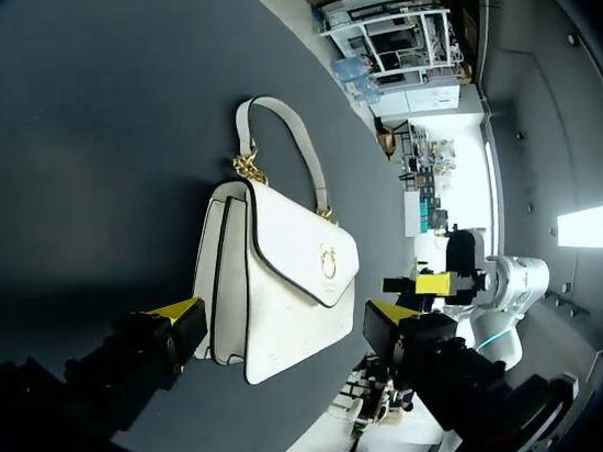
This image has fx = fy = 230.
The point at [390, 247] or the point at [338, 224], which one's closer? the point at [338, 224]
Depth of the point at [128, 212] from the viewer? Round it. 0.11 metres
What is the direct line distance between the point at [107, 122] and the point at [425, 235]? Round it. 5.75 metres
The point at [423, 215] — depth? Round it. 2.16 metres
